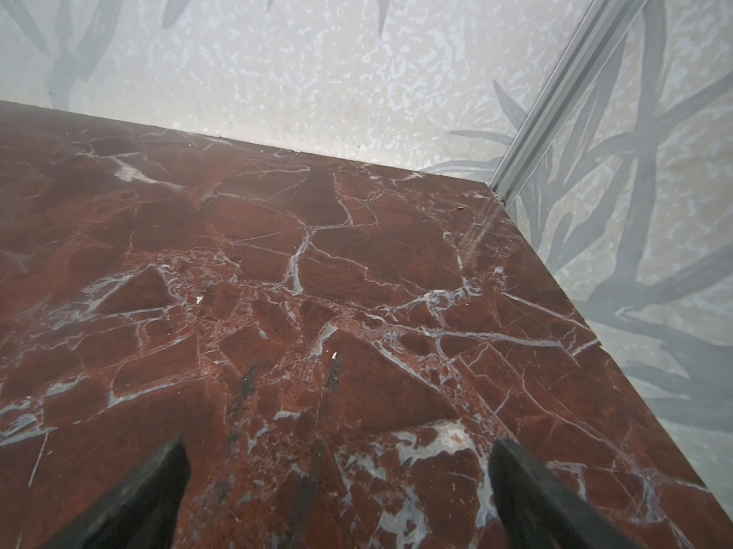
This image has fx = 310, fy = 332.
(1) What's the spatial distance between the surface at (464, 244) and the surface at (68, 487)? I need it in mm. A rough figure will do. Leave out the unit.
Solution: 346
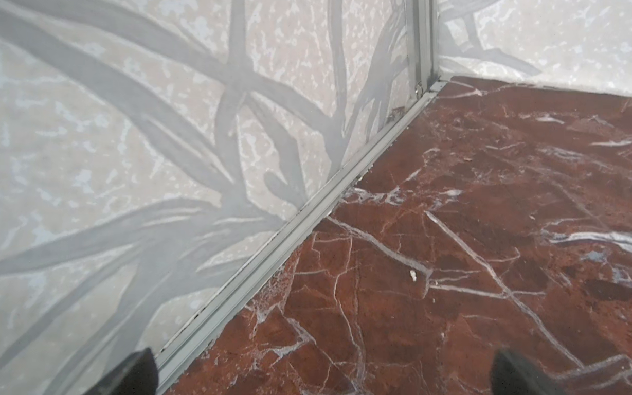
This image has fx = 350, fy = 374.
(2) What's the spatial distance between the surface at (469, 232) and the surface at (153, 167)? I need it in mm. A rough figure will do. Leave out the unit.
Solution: 255
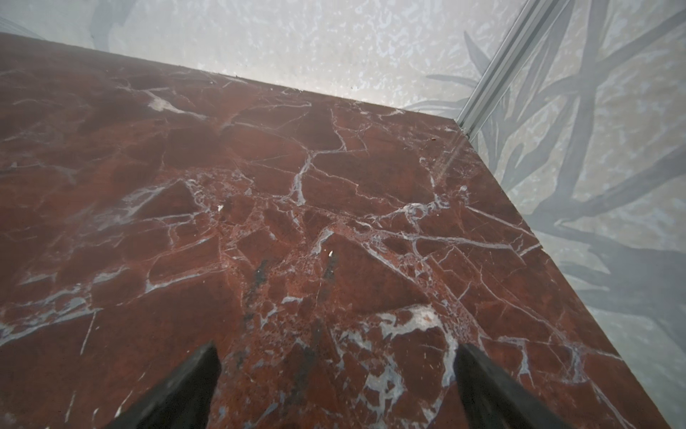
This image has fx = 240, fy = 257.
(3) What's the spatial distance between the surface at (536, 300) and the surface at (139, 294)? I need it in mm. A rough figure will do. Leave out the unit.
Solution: 319
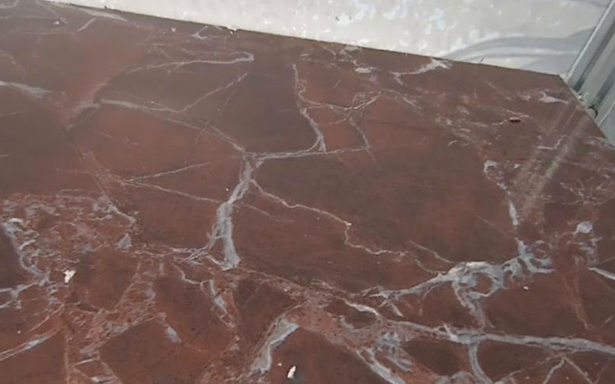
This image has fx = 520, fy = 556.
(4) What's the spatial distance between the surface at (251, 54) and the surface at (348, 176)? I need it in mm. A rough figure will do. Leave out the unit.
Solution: 131
